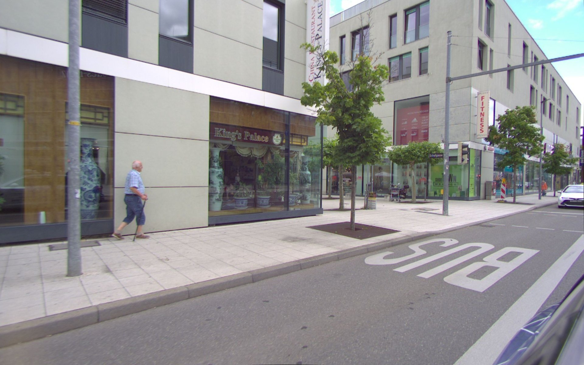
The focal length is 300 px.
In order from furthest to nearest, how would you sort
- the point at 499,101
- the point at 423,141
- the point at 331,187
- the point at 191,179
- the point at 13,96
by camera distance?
the point at 331,187
the point at 499,101
the point at 423,141
the point at 191,179
the point at 13,96

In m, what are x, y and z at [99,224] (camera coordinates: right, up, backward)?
(-4.21, -0.97, -6.72)

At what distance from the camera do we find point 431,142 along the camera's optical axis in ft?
64.5

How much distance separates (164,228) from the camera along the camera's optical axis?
7671 mm

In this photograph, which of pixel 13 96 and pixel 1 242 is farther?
pixel 13 96

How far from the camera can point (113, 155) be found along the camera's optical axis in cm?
701

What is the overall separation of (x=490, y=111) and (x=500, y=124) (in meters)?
4.67

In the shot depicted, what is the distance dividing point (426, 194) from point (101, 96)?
2068 cm

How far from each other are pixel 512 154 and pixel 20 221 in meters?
25.0

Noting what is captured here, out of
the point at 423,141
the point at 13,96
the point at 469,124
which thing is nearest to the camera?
the point at 13,96

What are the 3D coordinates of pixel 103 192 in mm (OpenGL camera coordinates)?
(-4161, -304, -6812)

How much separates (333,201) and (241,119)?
1288cm

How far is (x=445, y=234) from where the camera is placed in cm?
861

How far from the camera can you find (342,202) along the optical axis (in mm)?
20729

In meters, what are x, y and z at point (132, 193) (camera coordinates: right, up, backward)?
(-3.37, -0.31, -6.56)

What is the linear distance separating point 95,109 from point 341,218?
7800mm

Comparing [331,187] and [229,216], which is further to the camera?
[331,187]

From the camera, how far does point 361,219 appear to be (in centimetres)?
1031

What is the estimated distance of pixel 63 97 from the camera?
645 centimetres

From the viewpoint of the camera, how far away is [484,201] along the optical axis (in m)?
20.0

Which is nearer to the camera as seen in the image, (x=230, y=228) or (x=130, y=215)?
(x=130, y=215)

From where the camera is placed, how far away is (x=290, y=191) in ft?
40.3

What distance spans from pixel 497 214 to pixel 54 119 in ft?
52.5
